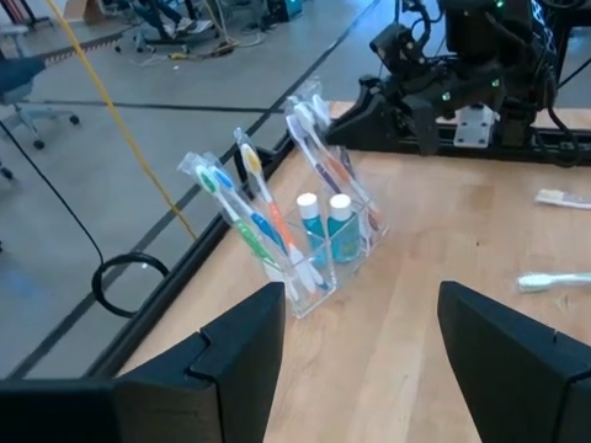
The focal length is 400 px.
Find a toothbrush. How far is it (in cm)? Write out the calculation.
Location: (310, 277)
Opposite edges: (239, 145), (316, 286)
Size in pixels = √((316 − 239)² + (286 − 145)²) = 161 px
Real size ≈ 17.5 cm
Depth = focal length × real size ÷ size in pixels = 400 × 17.5 ÷ 161 = 43.5 cm
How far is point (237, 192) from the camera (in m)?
0.400
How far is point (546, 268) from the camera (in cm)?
44.4
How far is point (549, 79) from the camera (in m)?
0.503
